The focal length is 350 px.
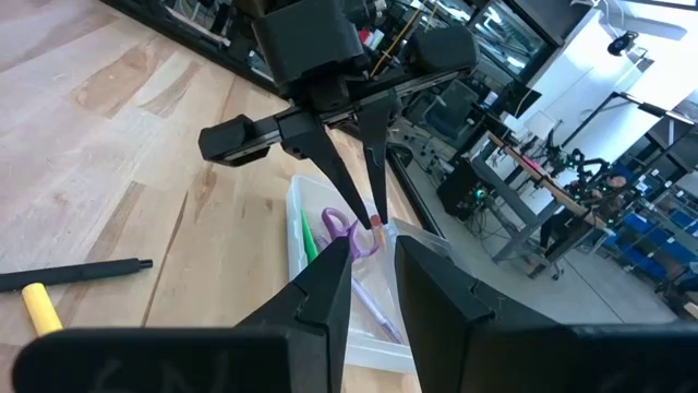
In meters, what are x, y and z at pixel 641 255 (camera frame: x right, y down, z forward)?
(3.687, 0.744, 4.393)

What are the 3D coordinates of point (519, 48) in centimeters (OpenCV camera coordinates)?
(205.2, -174.8, 418.4)

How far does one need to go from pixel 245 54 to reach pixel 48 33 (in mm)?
301

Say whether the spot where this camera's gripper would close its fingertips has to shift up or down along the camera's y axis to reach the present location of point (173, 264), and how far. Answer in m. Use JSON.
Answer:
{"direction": "down", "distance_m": 0.031}

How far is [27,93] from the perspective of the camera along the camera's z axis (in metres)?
0.309

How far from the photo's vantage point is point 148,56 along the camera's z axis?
50.2 centimetres

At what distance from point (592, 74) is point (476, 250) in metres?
2.537

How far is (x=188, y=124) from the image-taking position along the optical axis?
1.376 ft

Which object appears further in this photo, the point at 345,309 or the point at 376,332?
the point at 376,332

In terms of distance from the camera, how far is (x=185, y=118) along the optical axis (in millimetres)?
427

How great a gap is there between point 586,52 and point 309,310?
16.279 feet

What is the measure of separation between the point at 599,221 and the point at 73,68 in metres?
3.550

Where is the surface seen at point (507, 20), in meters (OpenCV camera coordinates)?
(1.881, -2.053, 4.118)

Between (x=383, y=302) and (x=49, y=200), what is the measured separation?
0.283m

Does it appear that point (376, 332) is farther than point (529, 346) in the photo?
Yes

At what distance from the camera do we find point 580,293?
3616 millimetres

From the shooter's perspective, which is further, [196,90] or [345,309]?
[196,90]

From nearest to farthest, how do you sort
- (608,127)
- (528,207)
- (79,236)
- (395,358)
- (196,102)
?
(79,236), (395,358), (196,102), (528,207), (608,127)

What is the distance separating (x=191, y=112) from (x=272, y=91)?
255 millimetres

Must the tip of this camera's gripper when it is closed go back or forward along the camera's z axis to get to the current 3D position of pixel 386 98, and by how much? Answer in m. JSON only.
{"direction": "forward", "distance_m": 0.111}

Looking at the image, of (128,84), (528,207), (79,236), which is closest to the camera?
(79,236)

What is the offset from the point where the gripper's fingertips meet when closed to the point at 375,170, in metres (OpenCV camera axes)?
(0.008, -0.035, 0.121)

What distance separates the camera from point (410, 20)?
157.78 inches

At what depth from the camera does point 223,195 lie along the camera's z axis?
35.3cm

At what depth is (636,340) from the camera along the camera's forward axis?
0.118ft

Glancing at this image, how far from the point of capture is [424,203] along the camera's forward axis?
634 millimetres

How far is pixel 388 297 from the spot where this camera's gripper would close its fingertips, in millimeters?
269
